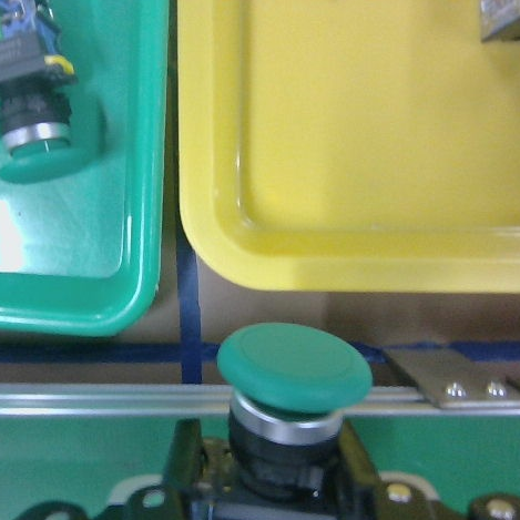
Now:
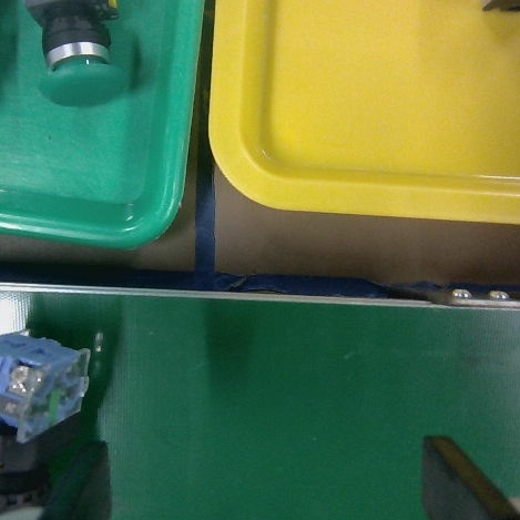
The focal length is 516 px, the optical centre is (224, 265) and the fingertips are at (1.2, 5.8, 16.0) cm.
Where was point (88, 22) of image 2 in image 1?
[42, 101]
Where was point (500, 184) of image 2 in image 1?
[506, 241]
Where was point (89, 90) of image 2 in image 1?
[53, 170]
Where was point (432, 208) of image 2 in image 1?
[429, 282]
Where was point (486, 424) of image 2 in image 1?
out of view
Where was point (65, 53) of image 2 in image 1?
[22, 138]
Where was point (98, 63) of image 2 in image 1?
[58, 148]
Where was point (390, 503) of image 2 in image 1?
out of view
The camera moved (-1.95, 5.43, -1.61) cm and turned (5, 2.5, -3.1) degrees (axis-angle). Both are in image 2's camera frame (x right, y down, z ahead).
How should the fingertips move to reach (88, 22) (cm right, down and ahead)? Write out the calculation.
Match in image 1: (42, 101)
Lens distortion: small
Corrected for the turn = (42, 101) rotated by (-5, -2.5, 3.1) degrees = (29, 137)
Disparity in y = 137 − 22 = 115 px
Pixels from centre = 137 − 265 = -128 px
Depth = (focal length × move down − pixels from centre × move ahead) ÷ disparity = (516 × 5.43 − (-128) × (-1.61)) ÷ 115 = (2801.88 − 206.08) ÷ 115 = 2595.8 ÷ 115 = 22.6 cm
Right of the camera = (x − centre x) × depth ÷ focal length = (88 − 224) × 22.6 ÷ 516 = -6.0 cm
Down from the camera = (y − centre y) × depth ÷ focal length = (22 − 265) × 22.6 ÷ 516 = -10.6 cm
Offset = (right, down, depth) − fingertips = (-6.0, -10.6, 22.6) − (1.2, 5.8, 16.0) = (-7.2, -16.4, 6.6) cm
If I closed now, would that point be between the fingertips? no
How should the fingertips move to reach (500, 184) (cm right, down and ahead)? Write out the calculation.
Match in image 1: (506, 241)
Lens distortion: small
Corrected for the turn = (506, 241) rotated by (-5, -2.5, 3.1) degrees = (477, 300)
Disparity in y = 300 − 184 = 116 px
Pixels from centre = 300 − 265 = 35 px
Depth = (focal length × move down − pixels from centre × move ahead) ÷ disparity = (516 × 5.43 − 35 × (-1.61)) ÷ 116 = (2801.88 − (-56.35)) ÷ 116 = 2858.23 ÷ 116 = 24.6 cm
Right of the camera = (x − centre x) × depth ÷ focal length = (500 − 224) × 24.6 ÷ 516 = 13.2 cm
Down from the camera = (y − centre y) × depth ÷ focal length = (184 − 265) × 24.6 ÷ 516 = -3.9 cm
Offset = (right, down, depth) − fingertips = (13.2, -3.9, 24.6) − (1.2, 5.8, 16.0) = (12.0, -9.7, 8.6) cm
If I closed now, would that point be between the fingertips? no
